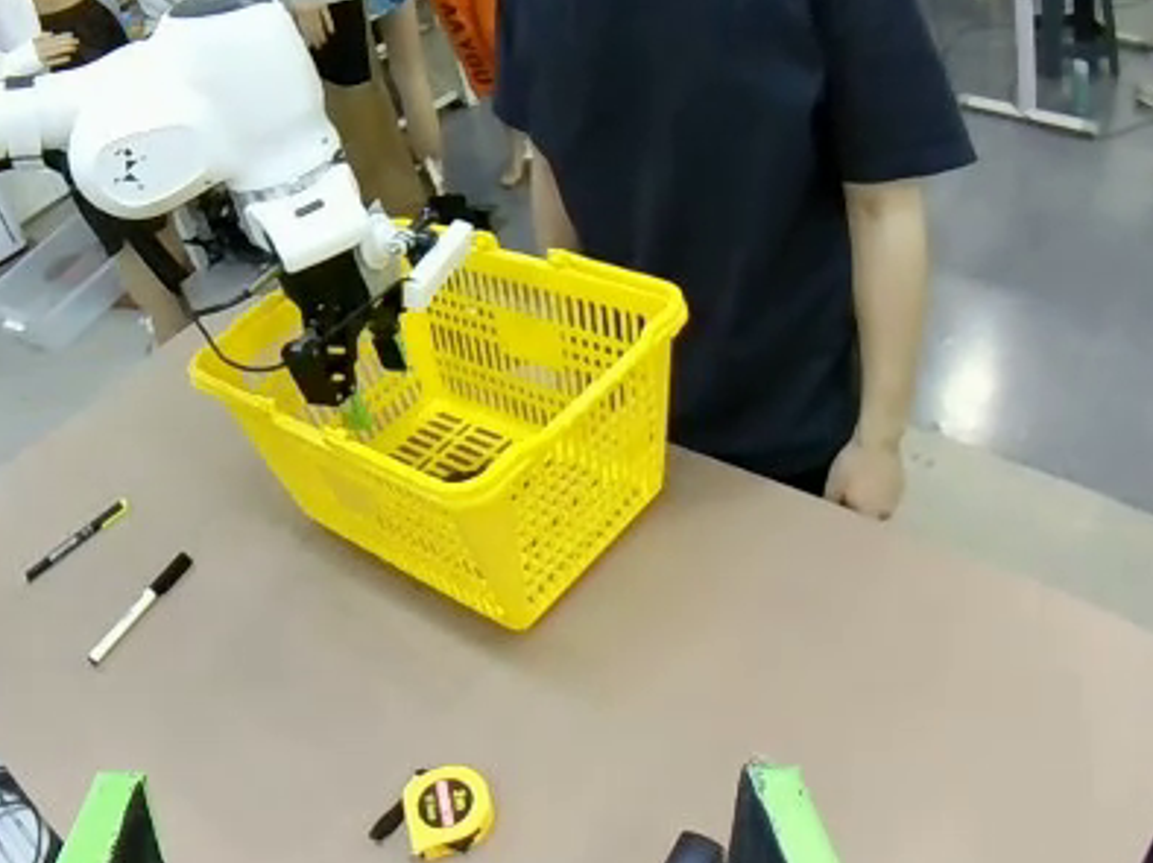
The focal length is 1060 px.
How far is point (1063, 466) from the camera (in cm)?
192.0
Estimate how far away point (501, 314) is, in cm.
92.0
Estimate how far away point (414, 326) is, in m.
1.000
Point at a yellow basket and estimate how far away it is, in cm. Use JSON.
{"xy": [504, 510], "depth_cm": 69.5}
